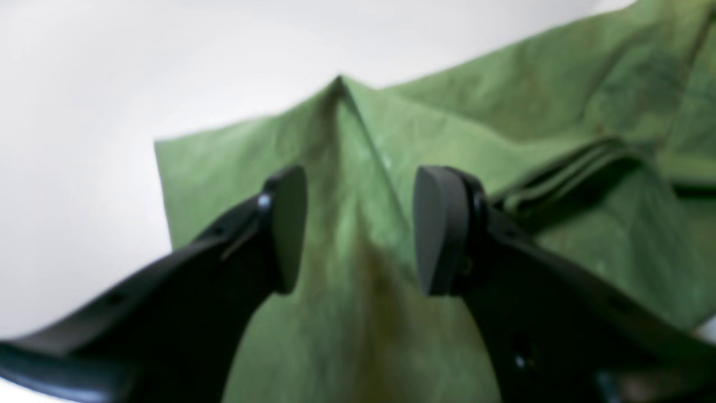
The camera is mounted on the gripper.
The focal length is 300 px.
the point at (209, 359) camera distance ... 7 centimeters.
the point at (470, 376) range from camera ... 13 centimeters.
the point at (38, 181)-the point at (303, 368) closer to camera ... The point at (303, 368).
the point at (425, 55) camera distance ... 20 centimeters.
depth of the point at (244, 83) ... 20 centimeters.
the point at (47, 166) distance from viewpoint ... 19 centimeters.
